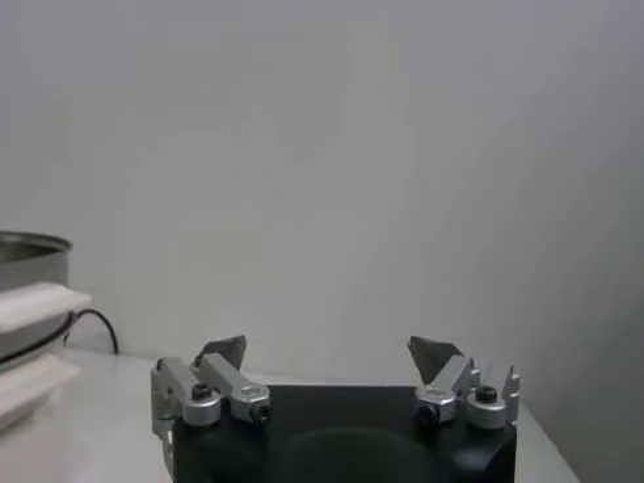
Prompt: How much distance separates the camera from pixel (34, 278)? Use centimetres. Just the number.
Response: 33

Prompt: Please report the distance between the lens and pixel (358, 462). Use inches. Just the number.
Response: 5

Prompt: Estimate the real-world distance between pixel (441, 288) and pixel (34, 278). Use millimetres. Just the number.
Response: 500

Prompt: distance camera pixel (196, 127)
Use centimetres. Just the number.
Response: 64

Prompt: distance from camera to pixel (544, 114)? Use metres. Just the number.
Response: 0.59

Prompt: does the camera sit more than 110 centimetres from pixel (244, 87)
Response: no

